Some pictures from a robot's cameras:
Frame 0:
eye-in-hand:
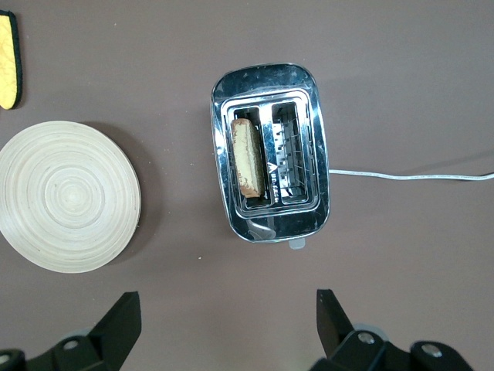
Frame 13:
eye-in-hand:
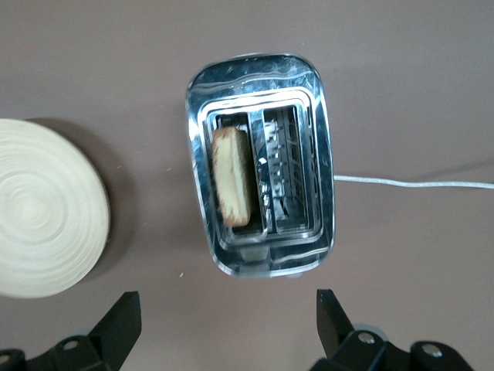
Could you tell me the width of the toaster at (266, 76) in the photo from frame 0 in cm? around 15.4 cm
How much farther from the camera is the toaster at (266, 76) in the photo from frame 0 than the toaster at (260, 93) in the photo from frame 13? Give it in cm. 9.2 cm
